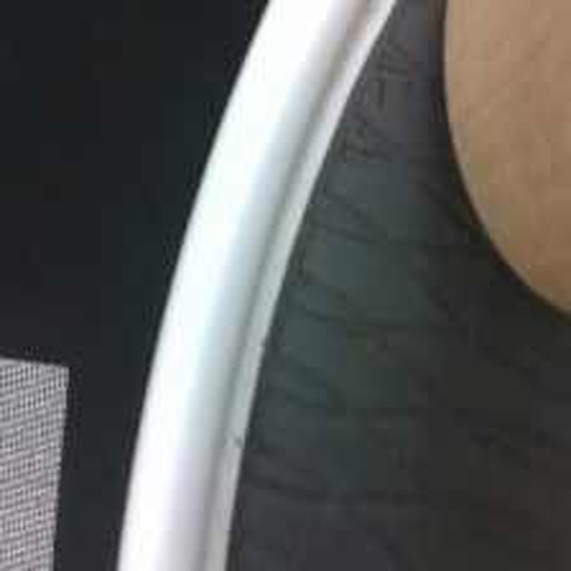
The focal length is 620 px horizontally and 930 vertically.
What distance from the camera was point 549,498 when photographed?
0.368ft

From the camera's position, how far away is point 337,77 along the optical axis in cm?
10.7

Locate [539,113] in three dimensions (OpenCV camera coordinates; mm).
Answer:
(28, -13, 71)

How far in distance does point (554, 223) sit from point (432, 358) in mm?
36

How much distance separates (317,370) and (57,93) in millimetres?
223

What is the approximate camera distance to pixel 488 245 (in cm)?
11.0

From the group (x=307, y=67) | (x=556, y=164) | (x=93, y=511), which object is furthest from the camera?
(x=93, y=511)

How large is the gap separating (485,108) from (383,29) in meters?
0.029

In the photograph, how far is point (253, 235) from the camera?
103mm

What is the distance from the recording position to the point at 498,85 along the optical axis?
0.080m

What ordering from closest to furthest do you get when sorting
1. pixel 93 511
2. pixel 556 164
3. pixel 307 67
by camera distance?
pixel 556 164 < pixel 307 67 < pixel 93 511

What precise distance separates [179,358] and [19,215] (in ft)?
0.703

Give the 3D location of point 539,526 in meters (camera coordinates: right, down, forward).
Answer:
(0.043, 0.028, 0.112)

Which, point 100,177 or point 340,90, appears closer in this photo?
point 340,90

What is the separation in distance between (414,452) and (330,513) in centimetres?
1.6

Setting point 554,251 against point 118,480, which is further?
point 118,480

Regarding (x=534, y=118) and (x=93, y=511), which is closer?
(x=534, y=118)

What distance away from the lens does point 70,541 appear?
0.278 metres

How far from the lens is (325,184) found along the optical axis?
109mm

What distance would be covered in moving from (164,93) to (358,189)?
199 mm

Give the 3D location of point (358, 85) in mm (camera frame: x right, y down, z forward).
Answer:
(11, -23, 109)

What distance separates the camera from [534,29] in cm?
6.9

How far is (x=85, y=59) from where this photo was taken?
0.953 ft
